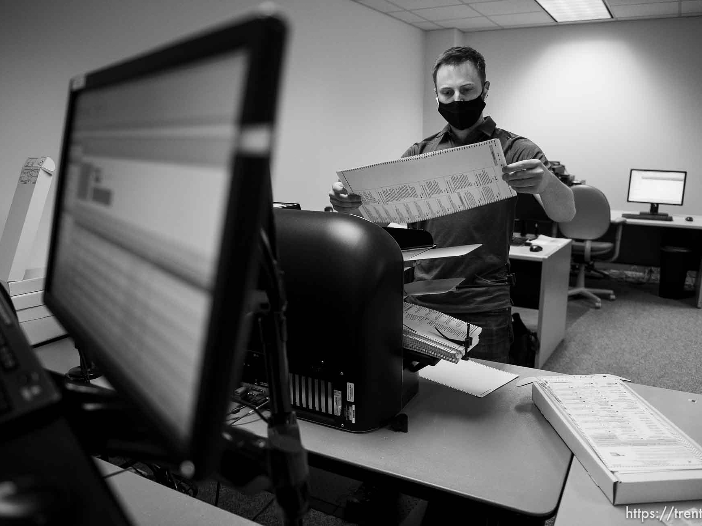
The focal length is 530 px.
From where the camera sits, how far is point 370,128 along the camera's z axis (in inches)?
204

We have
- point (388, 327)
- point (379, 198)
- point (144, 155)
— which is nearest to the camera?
point (144, 155)

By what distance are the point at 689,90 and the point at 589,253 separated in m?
2.29

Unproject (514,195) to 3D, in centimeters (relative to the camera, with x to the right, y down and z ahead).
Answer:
(42, -17, 133)

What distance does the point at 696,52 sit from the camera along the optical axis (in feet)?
17.1

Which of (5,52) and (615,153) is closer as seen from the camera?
(5,52)

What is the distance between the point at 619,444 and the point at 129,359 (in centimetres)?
83

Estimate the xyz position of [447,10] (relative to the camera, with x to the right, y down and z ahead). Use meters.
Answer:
(0.96, -2.51, 5.21)

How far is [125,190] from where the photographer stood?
505 mm

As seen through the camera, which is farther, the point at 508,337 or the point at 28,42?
the point at 28,42

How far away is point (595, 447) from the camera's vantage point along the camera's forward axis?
90 centimetres

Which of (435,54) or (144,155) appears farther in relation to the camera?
(435,54)

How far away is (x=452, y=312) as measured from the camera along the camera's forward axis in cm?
164

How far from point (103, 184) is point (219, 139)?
0.28 metres

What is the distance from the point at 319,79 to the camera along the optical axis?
4268mm

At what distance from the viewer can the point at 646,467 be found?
0.84 meters

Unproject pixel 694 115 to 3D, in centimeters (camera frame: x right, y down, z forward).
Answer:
(346, -149, 529)

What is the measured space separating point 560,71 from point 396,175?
5430 millimetres

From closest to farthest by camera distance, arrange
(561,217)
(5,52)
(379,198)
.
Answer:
(379,198), (561,217), (5,52)

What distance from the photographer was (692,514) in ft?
2.61

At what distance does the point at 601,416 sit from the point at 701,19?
5.79 m

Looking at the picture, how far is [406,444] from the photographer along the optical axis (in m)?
1.00

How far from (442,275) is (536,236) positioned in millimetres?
2281
